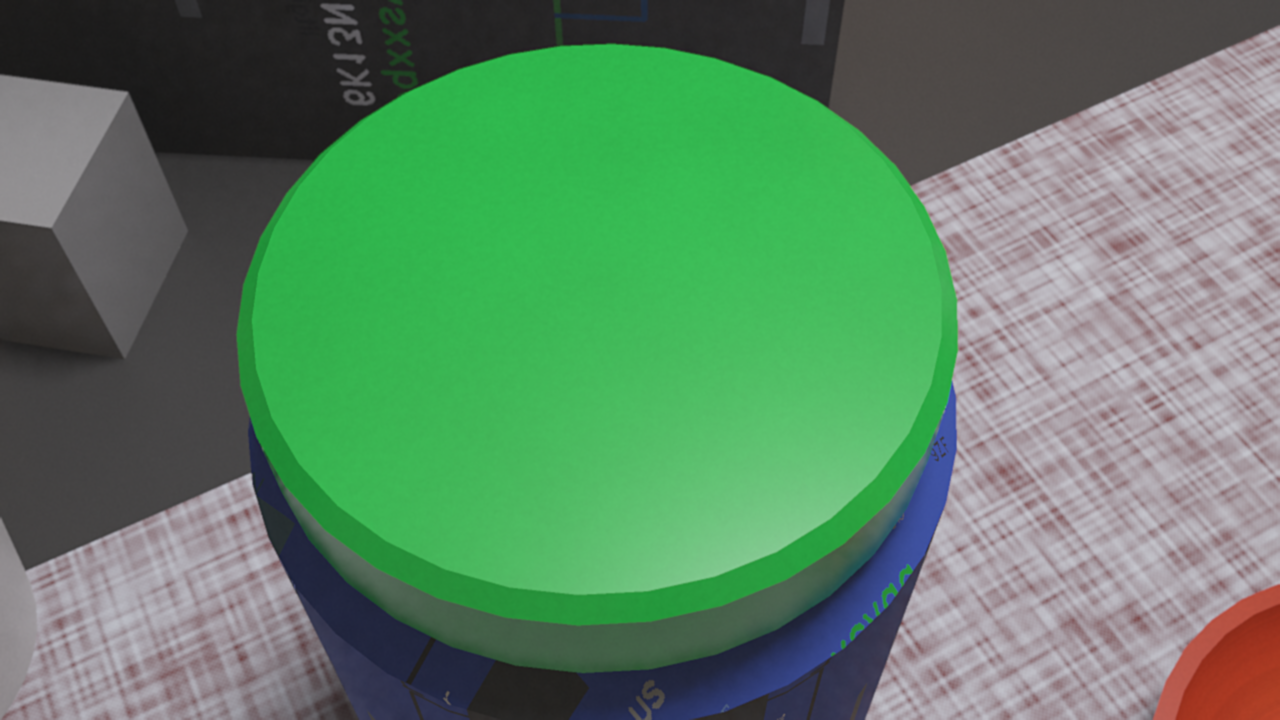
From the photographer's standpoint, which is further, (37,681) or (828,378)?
(37,681)

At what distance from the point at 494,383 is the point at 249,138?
193 millimetres

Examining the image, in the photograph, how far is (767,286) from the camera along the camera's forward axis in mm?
138

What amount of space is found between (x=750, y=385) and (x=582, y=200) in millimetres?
29

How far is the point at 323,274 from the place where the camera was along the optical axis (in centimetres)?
13.9

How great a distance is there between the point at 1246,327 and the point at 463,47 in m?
0.17

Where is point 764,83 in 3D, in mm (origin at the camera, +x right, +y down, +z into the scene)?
(14, -32, 155)

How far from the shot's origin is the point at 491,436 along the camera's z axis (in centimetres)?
12.8

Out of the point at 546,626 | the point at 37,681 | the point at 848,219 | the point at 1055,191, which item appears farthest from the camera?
the point at 1055,191

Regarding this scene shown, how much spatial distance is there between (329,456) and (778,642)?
0.05 m

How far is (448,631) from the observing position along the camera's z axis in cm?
12.7

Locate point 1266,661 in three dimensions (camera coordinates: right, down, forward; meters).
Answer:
(0.104, 0.050, 0.225)

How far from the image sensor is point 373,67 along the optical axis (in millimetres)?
282

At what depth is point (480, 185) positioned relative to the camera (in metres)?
0.15

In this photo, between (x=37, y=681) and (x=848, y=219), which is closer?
(x=848, y=219)

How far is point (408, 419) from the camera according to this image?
129 mm

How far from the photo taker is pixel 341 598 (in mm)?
138

